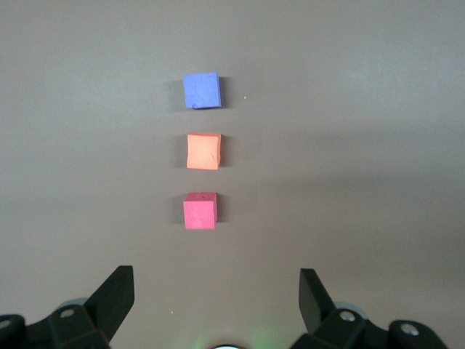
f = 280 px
For reaching the pinkish-red cube at [199, 203], does the purple cube at [202, 94] go up or down in the picture?

down

Which vertical direction in the frame gets the pinkish-red cube at [199, 203] over to the orange block at [204, 145]?

up

Would the gripper, opening to 100 mm, be wide enough for the pinkish-red cube at [199, 203]? True or false?

True.

Fingers open to 40 mm. Is the purple cube at [202, 94] narrow enough for them? True or false?

False.

Looking at this image, is the orange block at [204, 145] too wide for a gripper whose fingers open to 200 mm? True or false?

False.

